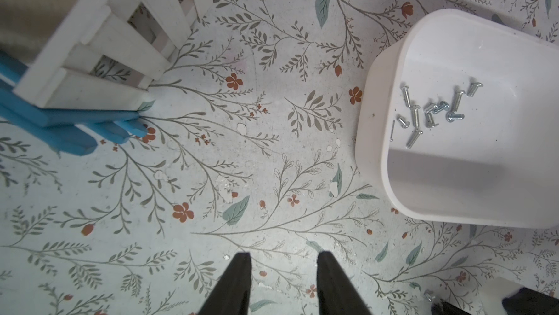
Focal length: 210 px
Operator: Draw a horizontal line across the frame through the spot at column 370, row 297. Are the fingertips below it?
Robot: No.
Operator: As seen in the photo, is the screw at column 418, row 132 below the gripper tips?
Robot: No.
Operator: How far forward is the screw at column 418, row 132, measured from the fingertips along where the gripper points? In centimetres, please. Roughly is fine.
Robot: 16 cm from the fingertips.
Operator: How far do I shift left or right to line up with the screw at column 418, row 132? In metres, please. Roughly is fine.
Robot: Estimate: 0.15 m to the right.
